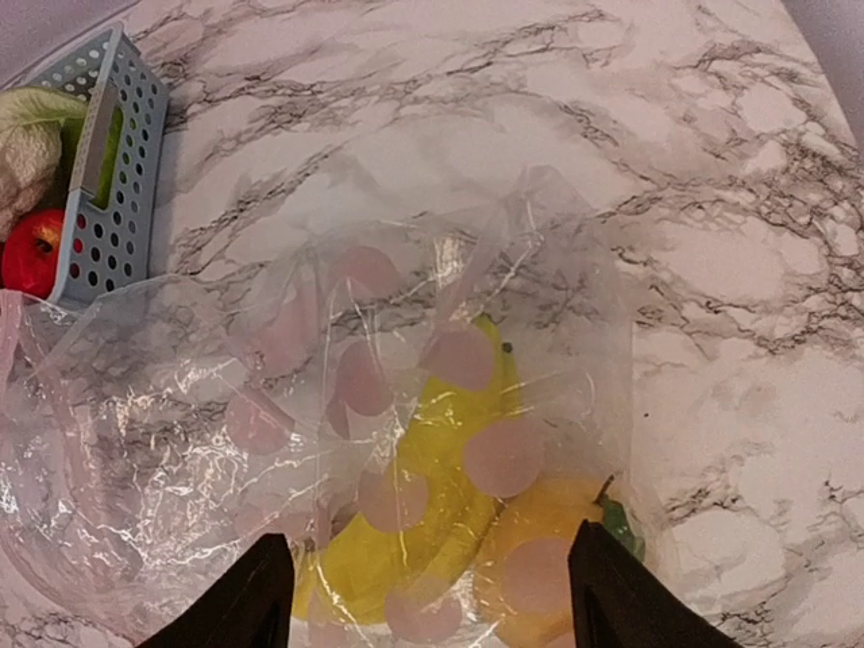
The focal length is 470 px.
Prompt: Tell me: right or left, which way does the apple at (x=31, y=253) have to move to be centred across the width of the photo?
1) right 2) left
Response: 1

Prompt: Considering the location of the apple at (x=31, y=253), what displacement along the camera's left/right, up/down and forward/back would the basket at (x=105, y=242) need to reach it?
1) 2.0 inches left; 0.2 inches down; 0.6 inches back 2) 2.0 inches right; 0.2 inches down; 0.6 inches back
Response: 1

